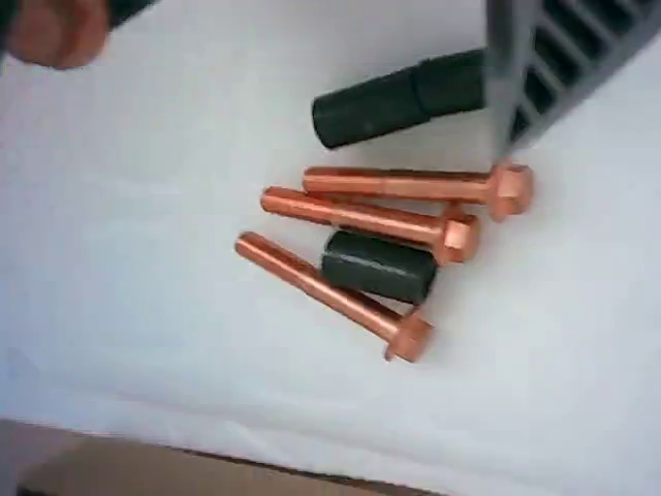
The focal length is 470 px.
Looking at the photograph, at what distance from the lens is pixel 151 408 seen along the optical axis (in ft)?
0.895

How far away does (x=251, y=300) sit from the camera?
12.02 inches

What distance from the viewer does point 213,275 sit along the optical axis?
30.4 centimetres

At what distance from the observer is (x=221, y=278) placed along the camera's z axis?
0.305 meters

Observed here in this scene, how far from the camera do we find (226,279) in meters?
0.305

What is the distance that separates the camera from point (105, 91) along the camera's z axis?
32.0cm

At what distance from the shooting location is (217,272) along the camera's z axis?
1.001ft
